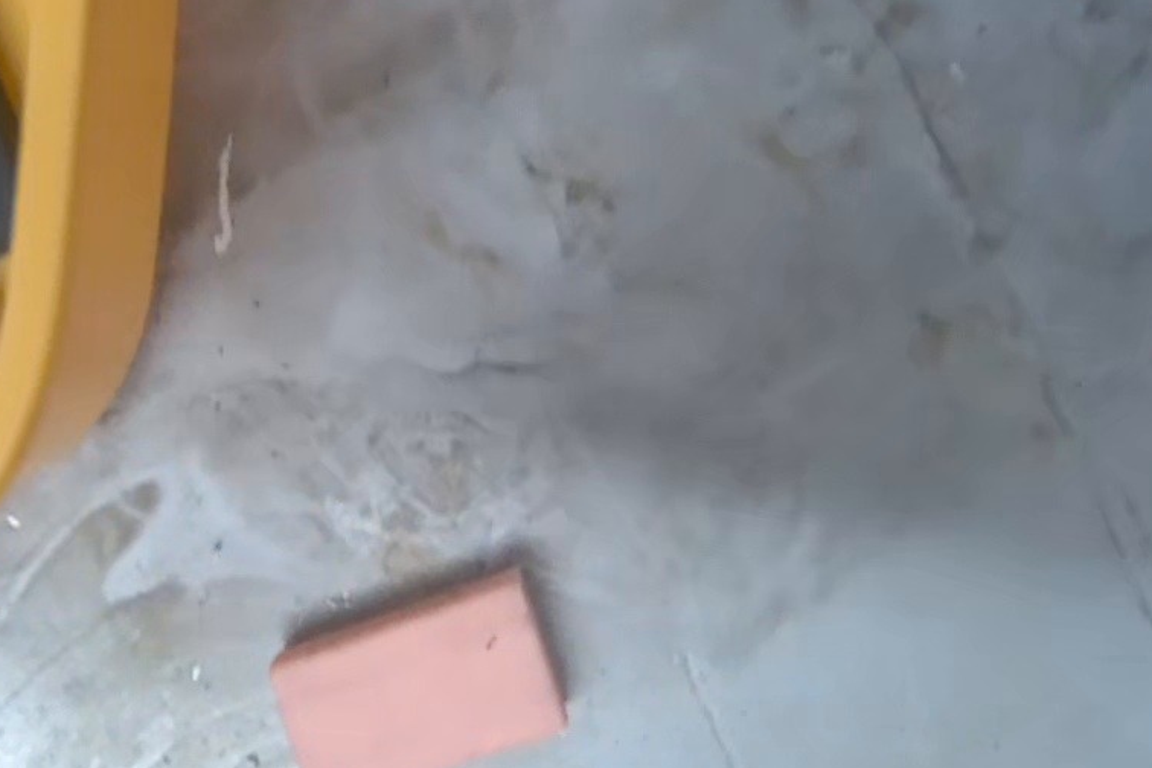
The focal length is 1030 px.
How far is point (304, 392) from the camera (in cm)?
17.5
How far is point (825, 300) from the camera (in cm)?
16.8
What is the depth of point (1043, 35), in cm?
16.2
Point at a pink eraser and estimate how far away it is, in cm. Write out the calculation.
Pixel: (415, 683)
Endpoints: (285, 727), (548, 638)
Apparent size = sqrt((548 - 285)^2 + (727 - 638)^2) = 278 px
Physical size ≈ 4.5 cm
Distance from the camera = focal length * physical size / apparent size = 1030 * 4.5 / 278 = 16.7 cm
